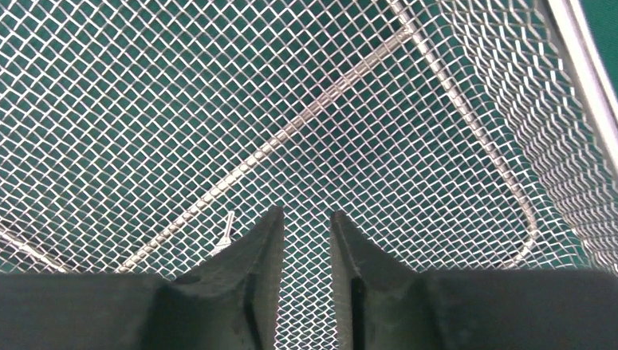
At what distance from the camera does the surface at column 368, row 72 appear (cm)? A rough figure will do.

15 centimeters

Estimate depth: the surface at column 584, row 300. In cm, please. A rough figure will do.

3 centimeters

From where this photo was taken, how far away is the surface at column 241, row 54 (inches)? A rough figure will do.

6 inches

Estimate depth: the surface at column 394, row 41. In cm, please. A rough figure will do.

14 centimeters

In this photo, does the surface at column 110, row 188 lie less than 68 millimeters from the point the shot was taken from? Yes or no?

no

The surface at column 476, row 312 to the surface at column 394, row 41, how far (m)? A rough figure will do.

0.13 meters

